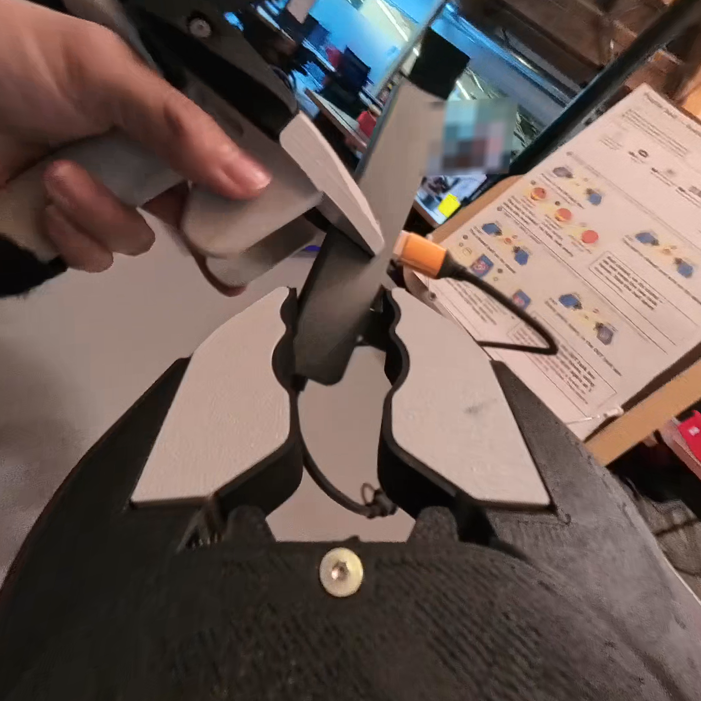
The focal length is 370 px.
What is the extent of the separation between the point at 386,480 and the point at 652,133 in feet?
2.164

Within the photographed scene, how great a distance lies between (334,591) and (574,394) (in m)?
0.467

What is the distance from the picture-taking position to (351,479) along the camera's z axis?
338mm

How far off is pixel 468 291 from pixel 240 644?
18.50 inches

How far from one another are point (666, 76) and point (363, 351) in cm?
644.5

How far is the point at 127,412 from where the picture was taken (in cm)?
7.9

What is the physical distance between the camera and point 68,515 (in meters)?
0.062

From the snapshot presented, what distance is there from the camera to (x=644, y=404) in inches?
17.06

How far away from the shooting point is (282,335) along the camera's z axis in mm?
101

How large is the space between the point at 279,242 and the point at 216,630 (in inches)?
5.59

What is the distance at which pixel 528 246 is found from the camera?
1.555 ft

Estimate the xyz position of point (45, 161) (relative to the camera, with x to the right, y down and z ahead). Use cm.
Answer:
(-11.1, -6.9, 12.4)

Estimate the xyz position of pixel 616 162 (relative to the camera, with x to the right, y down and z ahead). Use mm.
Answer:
(354, -253, 482)

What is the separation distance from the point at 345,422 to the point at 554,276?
32.1 cm

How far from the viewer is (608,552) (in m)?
0.061

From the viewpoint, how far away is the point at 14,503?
0.590 feet

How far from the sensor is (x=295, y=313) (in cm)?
12.6

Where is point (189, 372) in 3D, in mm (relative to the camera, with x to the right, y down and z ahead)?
(-39, 5, 89)
